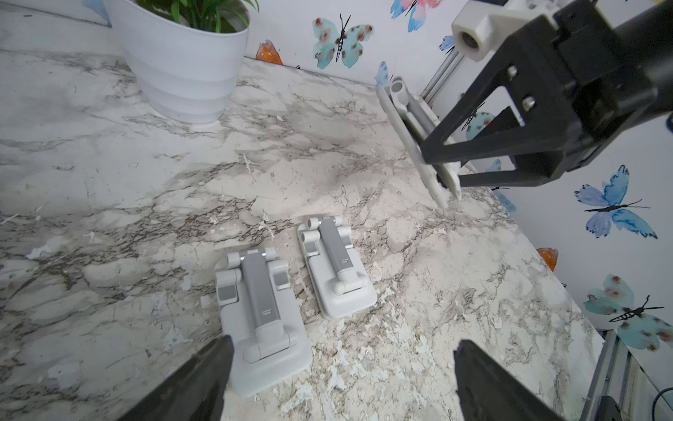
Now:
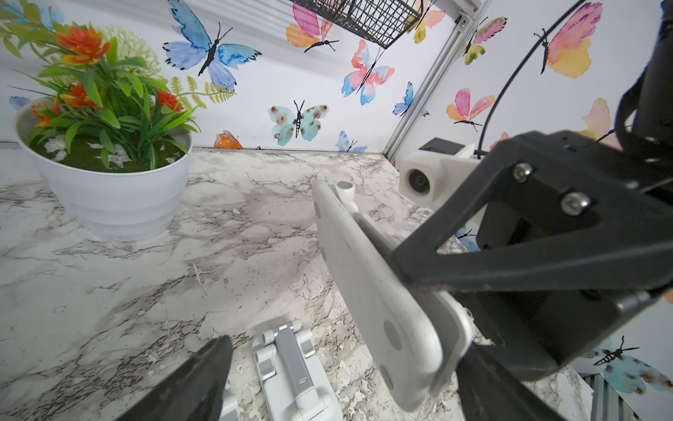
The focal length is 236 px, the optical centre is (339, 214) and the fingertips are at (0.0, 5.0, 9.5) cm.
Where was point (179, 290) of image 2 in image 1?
[232, 173]
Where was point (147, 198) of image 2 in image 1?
[207, 69]
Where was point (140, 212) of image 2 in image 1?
[200, 85]
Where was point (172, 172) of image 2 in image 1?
[231, 44]
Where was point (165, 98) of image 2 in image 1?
out of view
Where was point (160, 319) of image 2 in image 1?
[217, 192]
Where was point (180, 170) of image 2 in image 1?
[237, 47]
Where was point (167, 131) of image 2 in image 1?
[228, 4]
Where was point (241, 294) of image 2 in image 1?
[286, 188]
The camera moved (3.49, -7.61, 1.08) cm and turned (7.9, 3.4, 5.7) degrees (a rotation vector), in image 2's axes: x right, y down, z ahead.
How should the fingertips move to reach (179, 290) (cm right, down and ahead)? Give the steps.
Match in image 1: (232, 173)
Lens distortion: small, but non-square pixels can throw off triangulation
Depth ~ 27.3 cm
Right of the camera ~ -18.6 cm
Down from the camera ~ 8.2 cm
Offset = (right, down, depth) - fingertips = (-18.6, 8.2, 27.3) - (0.0, 5.0, 9.5) = (-18.6, 3.2, 17.8) cm
Between the fingers? no
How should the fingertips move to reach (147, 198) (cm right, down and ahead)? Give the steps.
Match in image 1: (207, 69)
Lens distortion: small, but non-square pixels can throw off triangulation
Depth ~ 24.0 cm
Right of the camera = (x - centre x) * depth / focal length = (147 - 339) * 24.0 / 236 = -19.5 cm
Down from the camera = (y - centre y) * depth / focal length = (198 - 214) * 24.0 / 236 = -1.6 cm
Offset = (right, down, depth) - fingertips = (-19.5, -1.6, 24.0) - (0.0, 5.0, 9.5) = (-19.5, -6.6, 14.5) cm
Between the fingers? no
